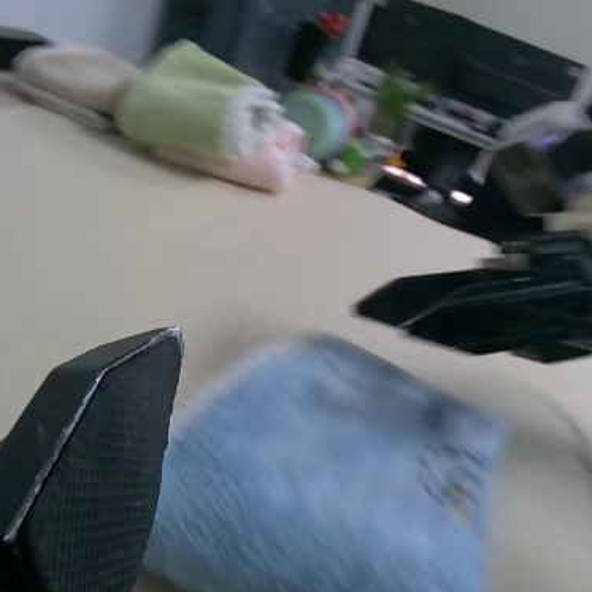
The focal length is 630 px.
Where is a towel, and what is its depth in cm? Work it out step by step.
Location: (324, 507)
Endpoints: (184, 424), (483, 577)
Span in the image = sqrt((483 - 184)^2 + (577 - 424)^2) = 336 px
Real span: about 10.5 cm
Depth = focal length * real span / span in the image = 630 * 10.5 / 336 = 19.7 cm
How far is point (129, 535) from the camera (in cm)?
8.0
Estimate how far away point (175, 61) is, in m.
0.62
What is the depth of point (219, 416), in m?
0.21
